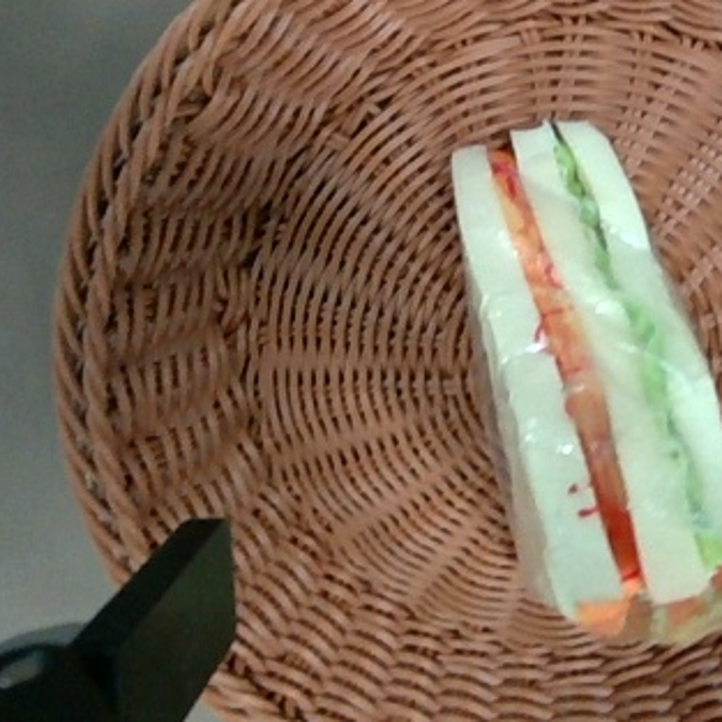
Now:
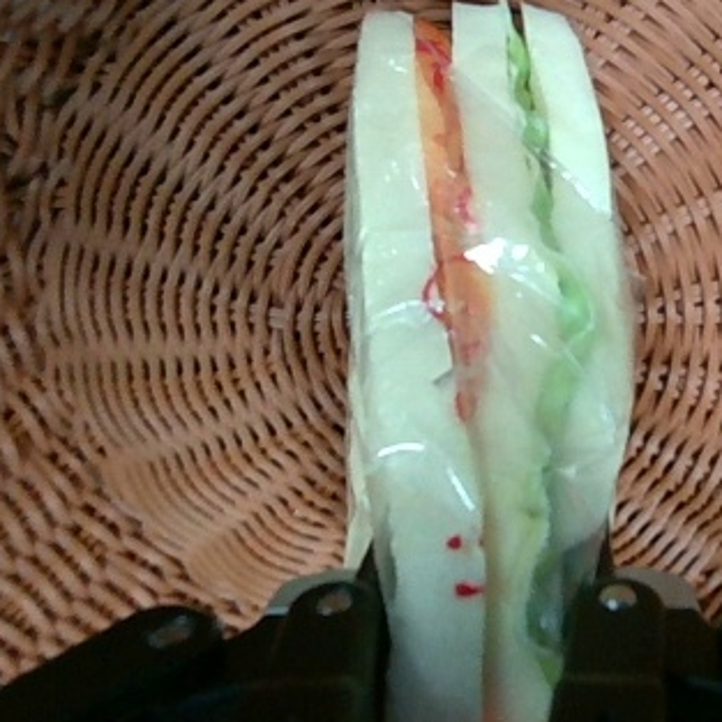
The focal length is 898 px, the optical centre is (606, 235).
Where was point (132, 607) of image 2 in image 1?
[383, 647]
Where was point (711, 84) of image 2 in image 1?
out of view
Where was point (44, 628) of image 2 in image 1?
[325, 672]
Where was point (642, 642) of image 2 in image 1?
on the gripper
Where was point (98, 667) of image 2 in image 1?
on the gripper
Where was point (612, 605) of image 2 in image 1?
on the gripper
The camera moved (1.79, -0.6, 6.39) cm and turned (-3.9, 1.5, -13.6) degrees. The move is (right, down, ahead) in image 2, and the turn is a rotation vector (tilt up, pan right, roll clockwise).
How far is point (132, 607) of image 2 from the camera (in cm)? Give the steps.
Same point in image 1: (383, 647)
Lens distortion: small
Corrected for the turn = (383, 647) rotated by (3.9, -1.5, 13.6) degrees = (282, 514)
Parallax in x = 282 - 132 = 150 px
Pixels from centre = 282 - 606 = -324 px
Depth = (focal length × move right - pixels from centre × move ahead) / parallax = (898 × 1.79 - (-324) × 6.39) / 150 = (1607.42 - (-2070.36)) / 150 = 3677.78 / 150 = 24.5 cm
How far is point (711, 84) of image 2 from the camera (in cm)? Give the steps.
Same point in image 1: out of view, so can't triangulate
Estimated depth ≈ 22.3 cm
